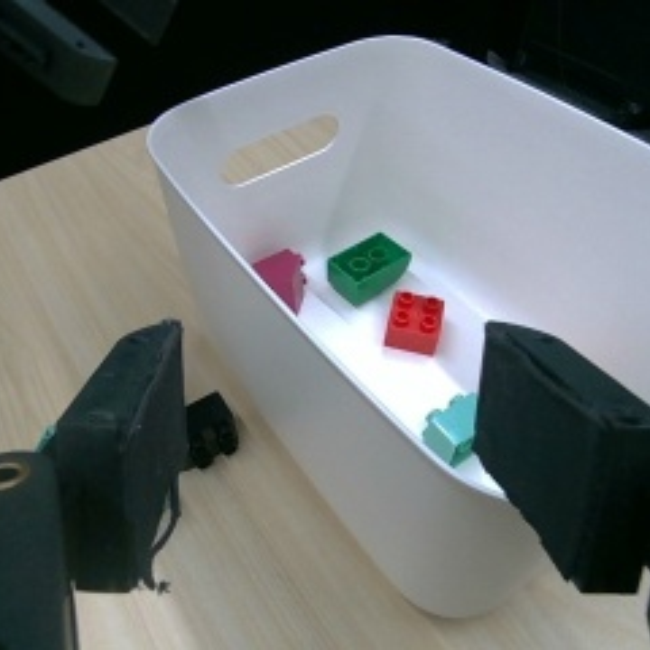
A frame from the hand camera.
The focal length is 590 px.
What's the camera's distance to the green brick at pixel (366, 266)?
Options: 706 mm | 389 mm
389 mm
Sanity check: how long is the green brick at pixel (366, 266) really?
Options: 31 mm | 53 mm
53 mm
